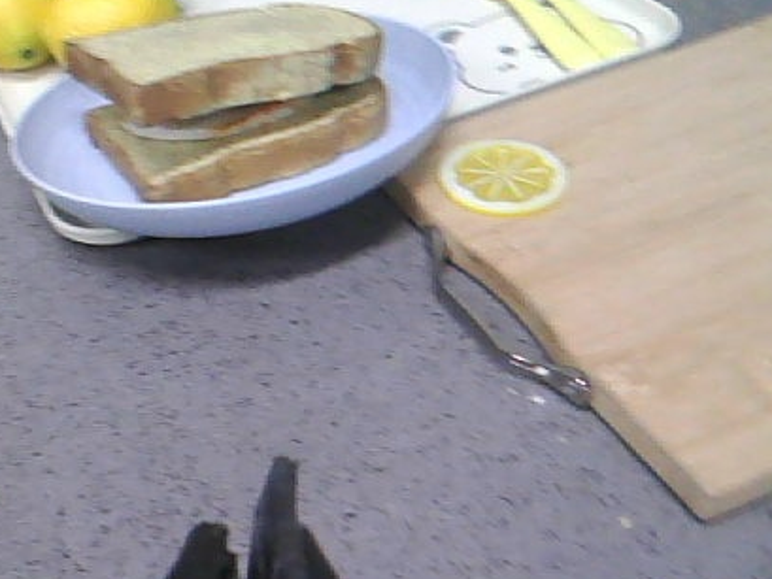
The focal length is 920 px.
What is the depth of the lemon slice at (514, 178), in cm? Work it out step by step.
Real size ≈ 5.9 cm
Edge pixels: (438, 178), (567, 178)
Size in pixels = 567 − 438 = 129 px
Distance = focal length × real size / size in pixels = 920 × 5.9 / 129 = 42.1 cm
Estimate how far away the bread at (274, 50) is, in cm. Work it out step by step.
Real size ≈ 14.0 cm
Edge pixels: (89, 86), (380, 30)
Size in pixels = √((380 − 89)² + (86 − 30)²) = 296 px
Distance = focal length × real size / size in pixels = 920 × 14.0 / 296 = 43.5 cm
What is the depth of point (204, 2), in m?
0.642
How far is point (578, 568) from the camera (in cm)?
31.4
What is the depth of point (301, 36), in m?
0.436
